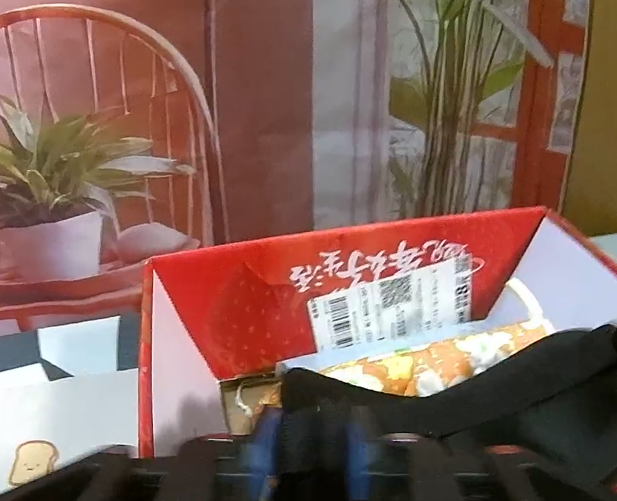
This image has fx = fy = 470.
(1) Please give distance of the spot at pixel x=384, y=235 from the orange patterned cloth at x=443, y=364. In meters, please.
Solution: Somewhere around 0.103 meters.
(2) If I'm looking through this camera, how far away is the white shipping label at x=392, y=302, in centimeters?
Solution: It's about 34.7 centimeters away.
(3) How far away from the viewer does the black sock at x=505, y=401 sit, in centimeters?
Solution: About 16.5 centimeters.
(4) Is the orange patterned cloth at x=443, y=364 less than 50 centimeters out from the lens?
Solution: yes
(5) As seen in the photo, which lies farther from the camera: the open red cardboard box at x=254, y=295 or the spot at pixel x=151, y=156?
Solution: It's the spot at pixel x=151, y=156.
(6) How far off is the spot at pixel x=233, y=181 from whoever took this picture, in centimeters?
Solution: 55.2 centimeters, roughly.
